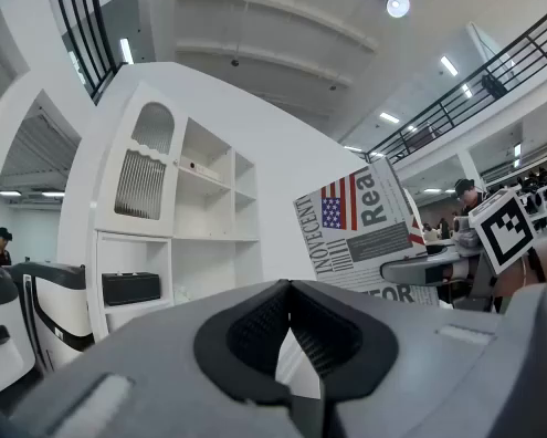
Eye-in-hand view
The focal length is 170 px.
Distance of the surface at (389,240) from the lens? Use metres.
That's 0.201 meters.
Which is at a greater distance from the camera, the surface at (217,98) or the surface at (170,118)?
It's the surface at (217,98).
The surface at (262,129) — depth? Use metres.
Approximately 1.696 meters.
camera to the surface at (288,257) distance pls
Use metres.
Looks like 1.377 meters.
